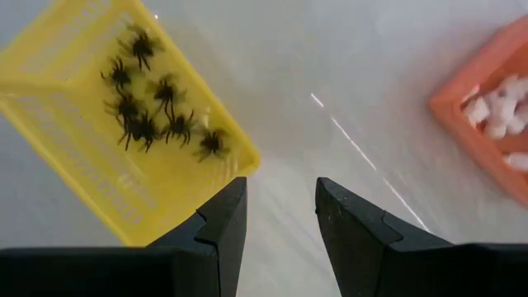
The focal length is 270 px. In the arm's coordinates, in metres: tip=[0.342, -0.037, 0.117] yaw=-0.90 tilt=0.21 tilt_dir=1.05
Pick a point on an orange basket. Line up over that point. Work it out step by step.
Orange basket: at (501, 60)
Where the gripper would land: (286, 146)
Error right in the image ≈ 0.134 m
Error up in the image ≈ 0.062 m
Image right, in the arm's axes = (cos(yaw), sin(yaw)) = (cos(-0.90), sin(-0.90)) = (0.622, -0.783)
Image up, in the arm's axes = (-sin(yaw), cos(yaw)) = (0.783, 0.622)
Move = error right * image right + error up * image up = 0.134 * (0.622, -0.783) + 0.062 * (0.783, 0.622) = (0.132, -0.066) m
Target = tip + move = (0.342, -0.037) + (0.132, -0.066) = (0.474, -0.103) m
Distance to move = sqrt(0.132^2 + (-0.066)^2) = 0.148 m
Lined up to begin with (within 0.02 m)? 0.148 >= 0.02, so no
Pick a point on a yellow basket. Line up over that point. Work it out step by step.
Yellow basket: at (143, 190)
Where the gripper would land: (286, 146)
Error right in the image ≈ -0.118 m
Error up in the image ≈ -0.036 m
Image right, in the arm's axes = (cos(yaw), sin(yaw)) = (cos(-0.90), sin(-0.90)) = (0.622, -0.783)
Image up, in the arm's axes = (-sin(yaw), cos(yaw)) = (0.783, 0.622)
Move = error right * image right + error up * image up = -0.118 * (0.622, -0.783) + (-0.036) * (0.783, 0.622) = (-0.102, 0.070) m
Target = tip + move = (0.342, -0.037) + (-0.102, 0.070) = (0.240, 0.033) m
Distance to move = sqrt((-0.102)^2 + 0.070^2) = 0.124 m
Lined up to begin with (within 0.02 m)? 0.124 >= 0.02, so no
